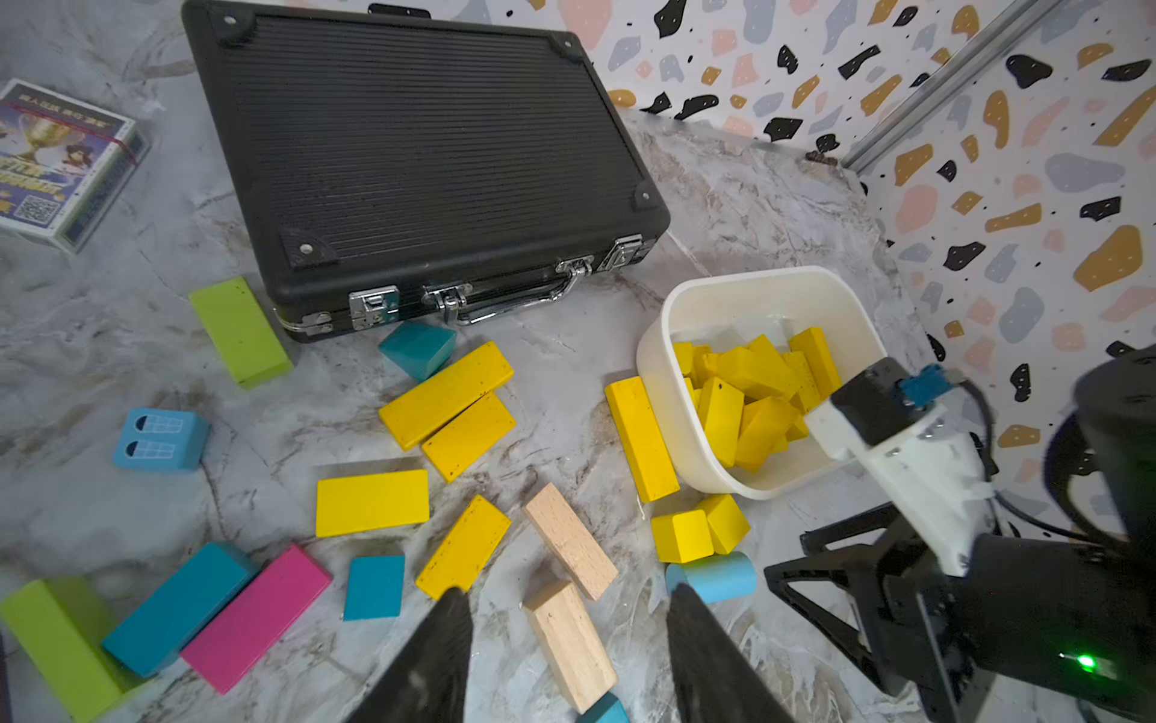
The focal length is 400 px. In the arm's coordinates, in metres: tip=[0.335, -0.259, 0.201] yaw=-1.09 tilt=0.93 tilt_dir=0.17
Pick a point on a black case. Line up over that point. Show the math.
Black case: pixel (443, 182)
Where the gripper would land: (459, 578)
Gap right in the image ~ -0.043 m
Gap up in the image ~ 0.229 m
Image right, in the arm's axes = (cos(yaw), sin(yaw)) = (cos(-1.09), sin(-1.09)) = (0.462, -0.887)
Image up, in the arm's axes = (-sin(yaw), cos(yaw)) = (0.887, 0.462)
Move = gap right * image right + gap up * image up = -0.043 * (0.462, -0.887) + 0.229 * (0.887, 0.462) = (0.183, 0.144) m
Target = tip + move = (0.335, -0.259) + (0.183, 0.144) = (0.518, -0.115) m
Length of the move = sqrt(0.183**2 + 0.144**2) = 0.233 m
Lined up before moving (within 0.02 m)? 0.233 >= 0.02, so no
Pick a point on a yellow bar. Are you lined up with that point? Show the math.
Yellow bar: pixel (419, 413)
Where the gripper would land: (459, 578)
Gap right in the image ~ -0.037 m
Gap up in the image ~ 0.093 m
Image right, in the arm's axes = (cos(yaw), sin(yaw)) = (cos(-1.09), sin(-1.09)) = (0.462, -0.887)
Image up, in the arm's axes = (-sin(yaw), cos(yaw)) = (0.887, 0.462)
Move = gap right * image right + gap up * image up = -0.037 * (0.462, -0.887) + 0.093 * (0.887, 0.462) = (0.065, 0.076) m
Target = tip + move = (0.335, -0.259) + (0.065, 0.076) = (0.400, -0.183) m
Length of the move = sqrt(0.065**2 + 0.076**2) = 0.100 m
Lined up (within 0.02 m)? 0.100 >= 0.02, so no
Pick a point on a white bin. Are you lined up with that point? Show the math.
White bin: pixel (720, 309)
Where the gripper would land: (459, 578)
Gap right in the image ~ 0.219 m
Gap up in the image ~ 0.216 m
Image right, in the arm's axes = (cos(yaw), sin(yaw)) = (cos(-1.09), sin(-1.09)) = (0.462, -0.887)
Image up, in the arm's axes = (-sin(yaw), cos(yaw)) = (0.887, 0.462)
Move = gap right * image right + gap up * image up = 0.219 * (0.462, -0.887) + 0.216 * (0.887, 0.462) = (0.293, -0.094) m
Target = tip + move = (0.335, -0.259) + (0.293, -0.094) = (0.628, -0.353) m
Length of the move = sqrt(0.293**2 + (-0.094)**2) = 0.308 m
Lined up (within 0.02 m)? 0.308 >= 0.02, so no
